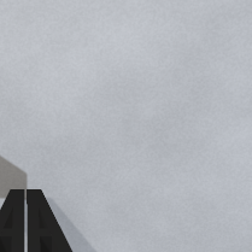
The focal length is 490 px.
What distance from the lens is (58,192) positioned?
0.17m

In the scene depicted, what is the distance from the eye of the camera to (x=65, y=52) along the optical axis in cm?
14.8

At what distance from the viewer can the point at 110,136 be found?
0.16 meters

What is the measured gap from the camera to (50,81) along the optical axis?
0.494 feet

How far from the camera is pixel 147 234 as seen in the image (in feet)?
0.57

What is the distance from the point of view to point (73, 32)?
14.6cm
